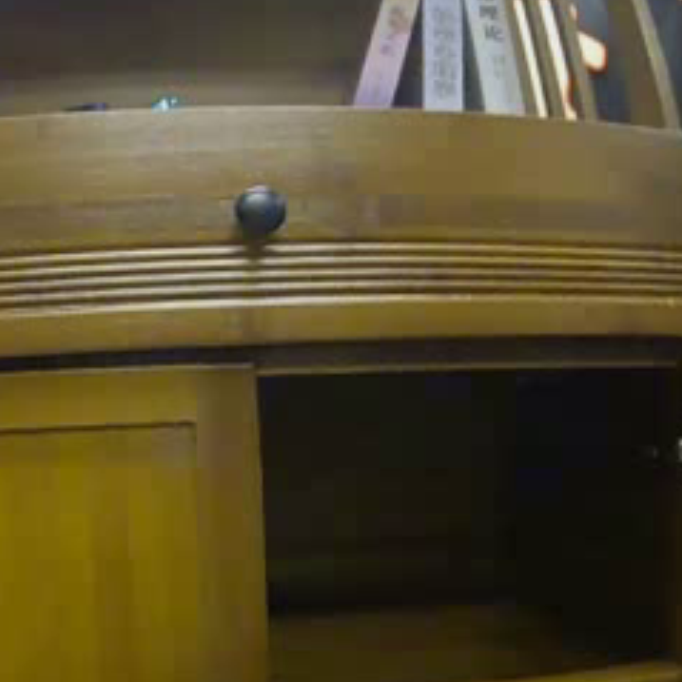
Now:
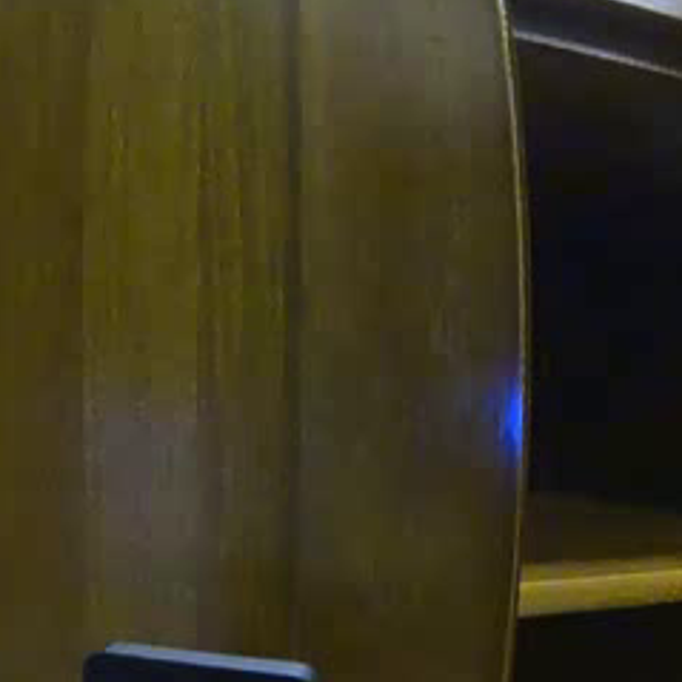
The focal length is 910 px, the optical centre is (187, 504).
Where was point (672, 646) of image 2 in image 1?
out of view
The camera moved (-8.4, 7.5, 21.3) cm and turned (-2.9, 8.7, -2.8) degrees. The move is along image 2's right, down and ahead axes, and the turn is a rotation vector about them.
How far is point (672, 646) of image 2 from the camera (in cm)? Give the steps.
In image 1: out of view, so can't triangulate
Estimated depth ≈ 45.1 cm
